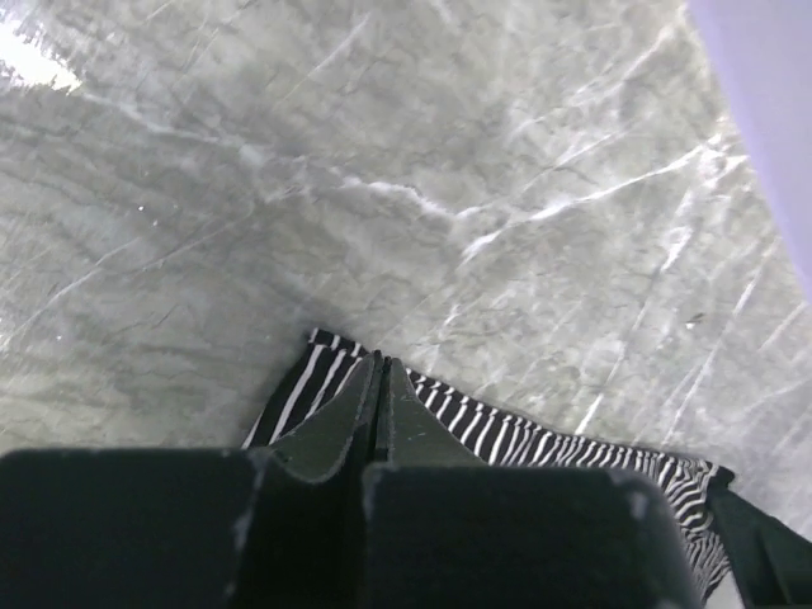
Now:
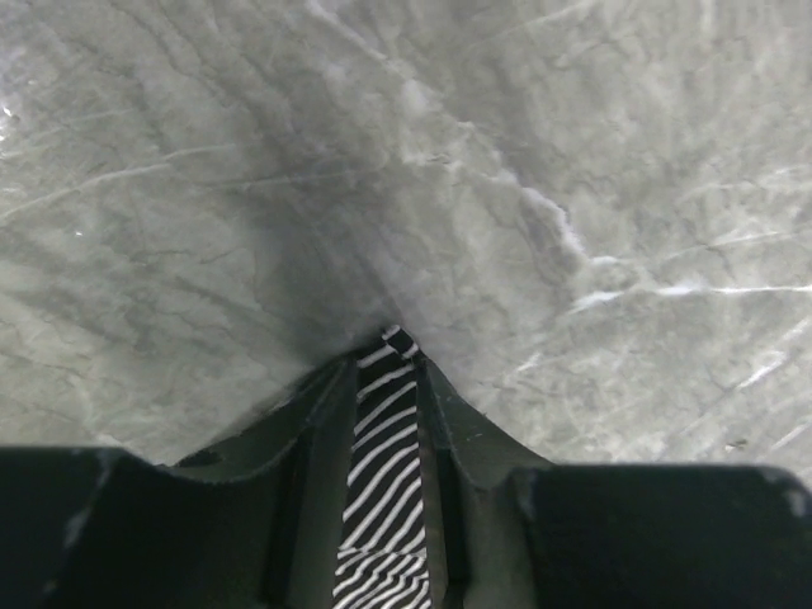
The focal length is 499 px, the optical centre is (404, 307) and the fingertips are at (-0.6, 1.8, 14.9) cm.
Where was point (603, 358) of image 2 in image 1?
[516, 288]
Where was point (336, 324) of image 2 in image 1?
[274, 338]
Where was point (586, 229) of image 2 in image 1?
[439, 194]
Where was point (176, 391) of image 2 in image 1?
[176, 431]
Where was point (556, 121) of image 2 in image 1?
[368, 128]
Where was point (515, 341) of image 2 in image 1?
[430, 301]
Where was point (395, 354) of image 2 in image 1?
[326, 348]
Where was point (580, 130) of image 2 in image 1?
[391, 126]
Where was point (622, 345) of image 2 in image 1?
[527, 272]
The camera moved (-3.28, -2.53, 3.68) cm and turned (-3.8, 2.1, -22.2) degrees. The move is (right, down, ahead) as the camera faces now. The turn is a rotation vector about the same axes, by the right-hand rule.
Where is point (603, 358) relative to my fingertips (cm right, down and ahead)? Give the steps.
In image 1: (516, 288)
Lens distortion: small
Corrected for the turn = (516, 288) rotated by (3.8, -2.1, 22.2) degrees = (503, 296)
Disparity in x = 503 - 603 = -100 px
Pixels from centre = 503 - 404 = 99 px
Depth = (focal length * move right - pixels from centre * move ahead) / disparity = (499 * (-3.28) - 99 * 3.68) / (-100) = (-1636.72 - 364.32) / (-100) = -2001.04 / (-100) = 20.0 cm
Right of the camera = (x - centre x) * depth / focal length = (603 - 404) * 20.0 / 499 = 8.0 cm
Down from the camera = (y - centre y) * depth / focal length = (358 - 307) * 20.0 / 499 = 2.0 cm
Offset = (right, down, depth) - fingertips = (8.0, 2.0, 20.0) - (-0.6, 1.8, 14.9) = (8.6, 0.2, 5.1) cm
Between the fingers? no
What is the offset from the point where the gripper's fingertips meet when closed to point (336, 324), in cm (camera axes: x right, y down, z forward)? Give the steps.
In image 1: (274, 338)
Lens distortion: small
Corrected for the turn = (274, 338) rotated by (3.8, -2.1, 22.2) degrees = (259, 250)
Disparity in x = 259 - 336 = -77 px
Pixels from centre = 259 - 404 = -145 px
Depth = (focal length * move right - pixels from centre * move ahead) / disparity = (499 * (-3.28) - (-145) * 3.68) / (-77) = (-1636.72 - (-533.6)) / (-77) = -1103.12 / (-77) = 14.3 cm
Right of the camera = (x - centre x) * depth / focal length = (336 - 404) * 14.3 / 499 = -1.9 cm
Down from the camera = (y - centre y) * depth / focal length = (324 - 307) * 14.3 / 499 = 0.5 cm
Offset = (right, down, depth) - fingertips = (-1.9, 0.5, 14.3) - (-0.6, 1.8, 14.9) = (-1.3, -1.3, -0.6) cm
Between the fingers? maybe
